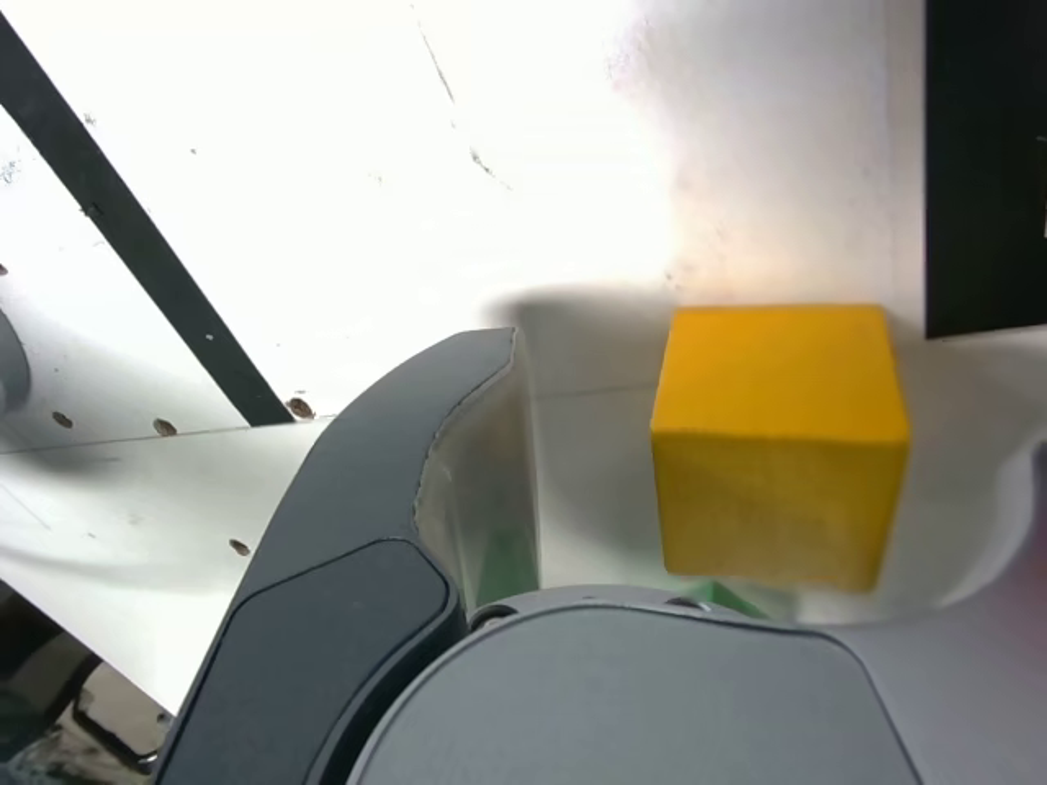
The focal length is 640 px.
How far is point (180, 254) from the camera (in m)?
0.168
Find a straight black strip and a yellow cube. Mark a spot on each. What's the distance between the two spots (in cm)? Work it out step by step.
Straight black strip: at (30, 97), depth ~ 14.9 cm
Yellow cube: at (779, 426), depth ~ 10.5 cm
Gap in the image plane ~ 17.5 cm
Depth gap = 14.9 - 10.5 = 4.4 cm
Total distance = sqrt(gap in the image plane**2 + depth gap**2) = sqrt(17.5**2 + 4.4**2) = 18.0 cm
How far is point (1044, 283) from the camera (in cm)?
11.4
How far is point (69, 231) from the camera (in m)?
0.174
